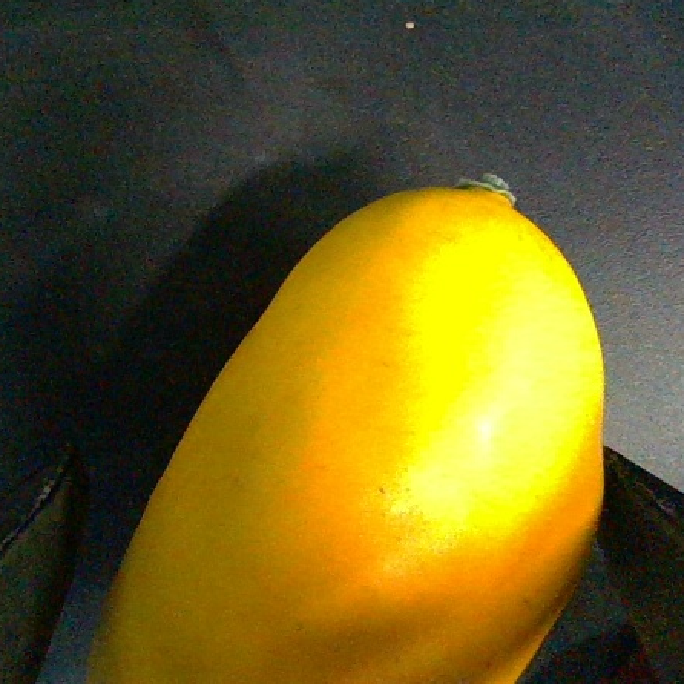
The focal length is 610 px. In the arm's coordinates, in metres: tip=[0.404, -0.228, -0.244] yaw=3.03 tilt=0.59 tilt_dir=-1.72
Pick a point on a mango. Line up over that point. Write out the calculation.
Mango: at (396, 470)
Spot straight below the gripper: (321, 460)
Error right in the picture ~ 0.005 m
Error up in the picture ~ 0.004 m
Picture right, in the arm's axes = (cos(yaw), sin(yaw)) = (cos(3.03), sin(3.03)) = (-0.994, 0.111)
Picture up, in the arm's axes = (-sin(yaw), cos(yaw)) = (-0.111, -0.994)
Move = error right * picture right + error up * picture up = 0.005 * (-0.994, 0.111) + 0.004 * (-0.111, -0.994) = (-0.005, -0.003) m
Goal = tip + move = (0.404, -0.228) + (-0.005, -0.003) = (0.399, -0.231) m
Distance to move = sqrt((-0.005)**2 + (-0.003)**2) = 0.006 m
Lined up already (within 0.02 m)? 0.006 < 0.02, so yes
